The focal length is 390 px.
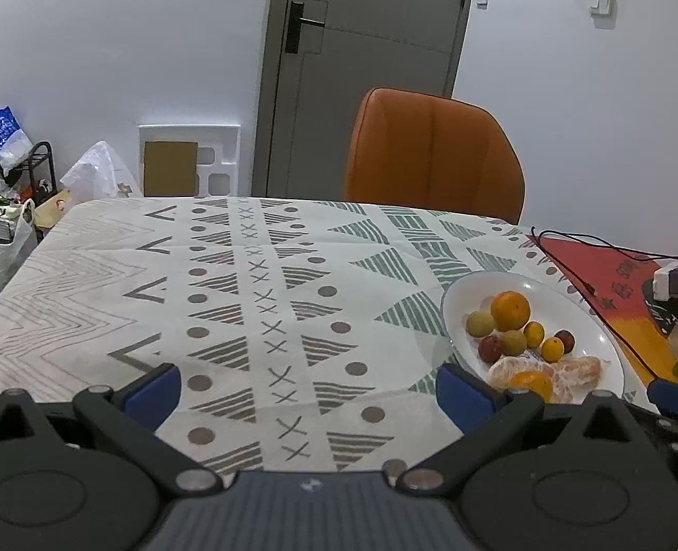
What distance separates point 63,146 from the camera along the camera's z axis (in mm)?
1385

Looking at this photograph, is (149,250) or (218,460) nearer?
(218,460)

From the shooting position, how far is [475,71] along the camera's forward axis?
4.791 ft

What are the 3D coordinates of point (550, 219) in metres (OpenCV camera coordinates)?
(0.701, -0.183, 1.136)

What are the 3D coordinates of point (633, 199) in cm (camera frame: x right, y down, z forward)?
(79.1, -19.8, 80.0)

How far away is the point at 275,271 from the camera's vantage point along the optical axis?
1.273 ft

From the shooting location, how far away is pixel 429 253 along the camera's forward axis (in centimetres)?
47.6

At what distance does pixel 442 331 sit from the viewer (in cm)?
36.2

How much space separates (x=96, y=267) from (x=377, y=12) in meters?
1.589

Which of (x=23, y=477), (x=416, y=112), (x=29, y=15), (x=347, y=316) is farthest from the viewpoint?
(x=29, y=15)

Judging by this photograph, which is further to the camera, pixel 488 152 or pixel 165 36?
pixel 165 36

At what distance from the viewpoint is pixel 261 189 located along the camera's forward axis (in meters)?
1.746

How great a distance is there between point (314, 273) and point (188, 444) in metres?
0.217

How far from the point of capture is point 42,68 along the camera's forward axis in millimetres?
1151

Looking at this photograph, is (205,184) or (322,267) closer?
(322,267)

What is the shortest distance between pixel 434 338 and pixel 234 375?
184 millimetres

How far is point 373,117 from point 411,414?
2.036ft

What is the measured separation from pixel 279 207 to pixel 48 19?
5.311 ft

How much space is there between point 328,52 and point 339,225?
1299 mm

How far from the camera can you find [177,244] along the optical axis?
408 millimetres

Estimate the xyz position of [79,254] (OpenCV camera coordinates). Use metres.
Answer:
(-0.289, -0.024, 0.363)

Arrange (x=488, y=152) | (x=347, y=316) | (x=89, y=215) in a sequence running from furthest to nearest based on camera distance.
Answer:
(x=488, y=152) → (x=89, y=215) → (x=347, y=316)

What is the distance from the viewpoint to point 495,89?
53.28 inches
